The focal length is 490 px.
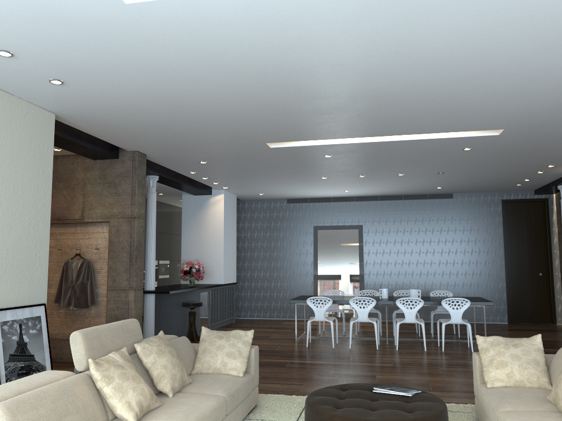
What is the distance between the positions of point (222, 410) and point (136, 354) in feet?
2.60

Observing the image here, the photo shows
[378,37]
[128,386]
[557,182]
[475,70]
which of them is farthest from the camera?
[557,182]

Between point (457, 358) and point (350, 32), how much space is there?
5352 mm

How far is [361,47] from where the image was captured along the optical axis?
12.0ft

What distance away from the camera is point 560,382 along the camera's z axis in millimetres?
3267

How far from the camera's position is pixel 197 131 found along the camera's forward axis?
19.7ft

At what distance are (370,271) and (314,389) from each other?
6.60m

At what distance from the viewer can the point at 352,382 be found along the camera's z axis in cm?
565

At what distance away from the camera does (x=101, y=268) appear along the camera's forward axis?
23.0 ft

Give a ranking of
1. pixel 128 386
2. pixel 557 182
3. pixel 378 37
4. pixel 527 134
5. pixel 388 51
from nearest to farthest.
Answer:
pixel 128 386
pixel 378 37
pixel 388 51
pixel 527 134
pixel 557 182

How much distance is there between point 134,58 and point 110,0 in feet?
2.84

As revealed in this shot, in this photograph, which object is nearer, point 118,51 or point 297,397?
point 118,51

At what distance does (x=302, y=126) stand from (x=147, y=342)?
3.15 m

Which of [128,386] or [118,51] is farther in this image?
[118,51]

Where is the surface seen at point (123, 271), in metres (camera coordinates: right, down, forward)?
(-2.20, 0.86, 6.82)

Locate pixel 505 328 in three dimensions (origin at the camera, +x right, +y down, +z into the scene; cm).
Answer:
(467, 246, 1011)

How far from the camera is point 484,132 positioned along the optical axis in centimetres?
626

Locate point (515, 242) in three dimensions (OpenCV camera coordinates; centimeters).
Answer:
(537, 72, 1115)

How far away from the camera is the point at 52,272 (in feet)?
23.5

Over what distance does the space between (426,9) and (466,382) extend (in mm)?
4273

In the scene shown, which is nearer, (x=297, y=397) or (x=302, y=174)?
(x=297, y=397)

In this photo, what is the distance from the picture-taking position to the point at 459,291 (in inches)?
441

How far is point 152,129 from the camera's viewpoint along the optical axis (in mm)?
5857
